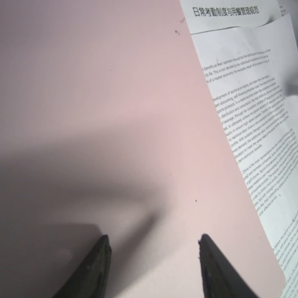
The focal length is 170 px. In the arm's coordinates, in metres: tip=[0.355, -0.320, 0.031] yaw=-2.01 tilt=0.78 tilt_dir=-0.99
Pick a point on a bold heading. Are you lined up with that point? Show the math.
Bold heading: at (224, 11)
Going straight down, the gripper lands at: (143, 239)
Offset right in the picture ≈ 0.091 m
Offset up in the picture ≈ 0.199 m
Picture right, in the arm's axes = (cos(yaw), sin(yaw)) = (cos(-2.01), sin(-2.01)) = (-0.425, -0.905)
Picture up, in the arm's axes = (-sin(yaw), cos(yaw)) = (0.905, -0.425)
Move = offset right × picture right + offset up × picture up = 0.091 × (-0.425, -0.905) + 0.199 × (0.905, -0.425) = (0.141, -0.167) m
Target = tip + move = (0.355, -0.320) + (0.141, -0.167) = (0.496, -0.487) m
Length of the move = √(0.141² + (-0.167)²) = 0.219 m
Lined up (within 0.02 m)? 0.219 ≥ 0.02, so no
